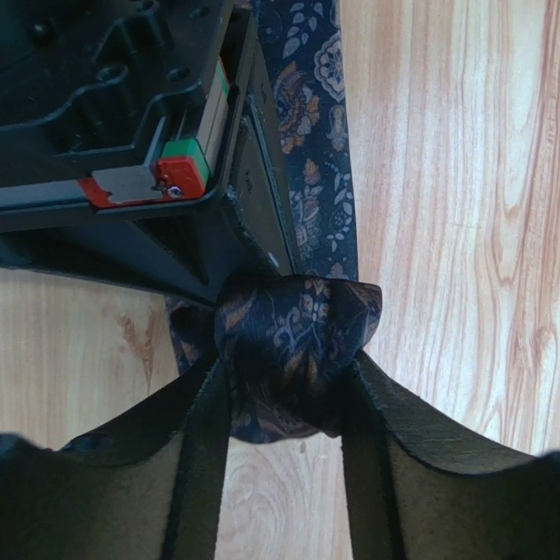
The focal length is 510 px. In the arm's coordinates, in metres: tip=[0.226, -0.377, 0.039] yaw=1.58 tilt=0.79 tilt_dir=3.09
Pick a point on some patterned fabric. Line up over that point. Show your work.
Patterned fabric: at (297, 24)
Where the gripper would land: (286, 349)
Error right in the picture ≈ 0.005 m
Error up in the picture ≈ 0.101 m
Picture right, in the arm's axes = (cos(yaw), sin(yaw)) = (cos(1.58), sin(1.58)) = (-0.009, 1.000)
Picture up, in the arm's axes = (-sin(yaw), cos(yaw)) = (-1.000, -0.009)
Move = error right × picture right + error up × picture up = 0.005 × (-0.009, 1.000) + 0.101 × (-1.000, -0.009) = (-0.101, 0.004) m
New position = tip + move = (0.226, -0.377) + (-0.101, 0.004) = (0.125, -0.373) m
Length of the move = √((-0.101)² + 0.004²) = 0.101 m
Lined up to begin with (within 0.02 m)? 0.101 ≥ 0.02, so no
